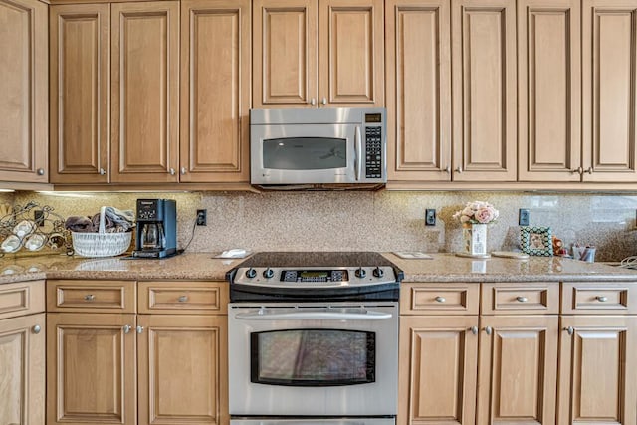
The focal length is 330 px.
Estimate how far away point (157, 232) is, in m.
1.861
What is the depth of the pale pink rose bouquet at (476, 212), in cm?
190.1
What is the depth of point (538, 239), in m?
2.020
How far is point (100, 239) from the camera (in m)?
1.839
